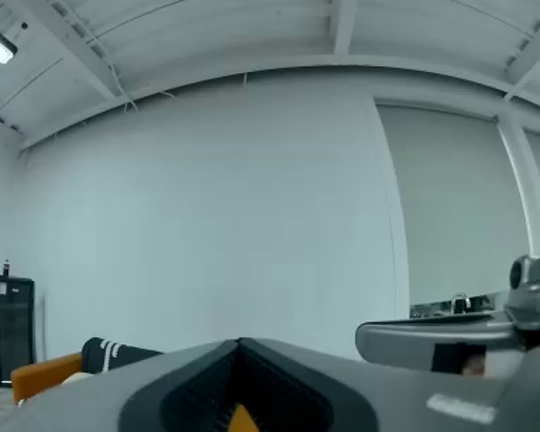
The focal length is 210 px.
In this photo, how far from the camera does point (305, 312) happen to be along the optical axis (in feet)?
3.725

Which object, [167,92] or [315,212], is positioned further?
[167,92]

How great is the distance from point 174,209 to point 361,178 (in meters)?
1.229

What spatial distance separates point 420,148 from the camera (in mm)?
1484

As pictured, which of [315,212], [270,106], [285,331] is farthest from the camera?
[270,106]

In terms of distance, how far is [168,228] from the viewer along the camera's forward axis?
51.63 inches

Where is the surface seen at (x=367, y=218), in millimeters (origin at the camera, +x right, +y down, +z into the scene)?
(581, 6, 1255)

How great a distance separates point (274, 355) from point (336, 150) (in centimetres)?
144.8

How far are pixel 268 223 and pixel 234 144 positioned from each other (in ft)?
2.004

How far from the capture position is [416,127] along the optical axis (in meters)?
1.535

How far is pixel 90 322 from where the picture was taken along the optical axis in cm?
114.4

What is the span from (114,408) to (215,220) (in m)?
1.304

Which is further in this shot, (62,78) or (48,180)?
(48,180)

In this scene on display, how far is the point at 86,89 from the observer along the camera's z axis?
55.66 inches

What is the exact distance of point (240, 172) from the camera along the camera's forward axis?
54.29 inches

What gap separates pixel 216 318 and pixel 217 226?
0.566m

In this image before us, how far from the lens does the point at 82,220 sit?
1374 millimetres

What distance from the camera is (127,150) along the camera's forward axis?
4.972 ft

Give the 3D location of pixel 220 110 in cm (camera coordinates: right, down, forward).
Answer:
(-35.4, -81.4, 153.3)

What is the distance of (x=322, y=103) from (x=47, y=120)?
2.891m

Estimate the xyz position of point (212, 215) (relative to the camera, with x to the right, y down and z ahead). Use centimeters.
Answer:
(-36.4, -0.8, 131.6)

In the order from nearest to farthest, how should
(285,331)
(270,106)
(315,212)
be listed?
(285,331) → (315,212) → (270,106)

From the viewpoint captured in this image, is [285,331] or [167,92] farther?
[167,92]
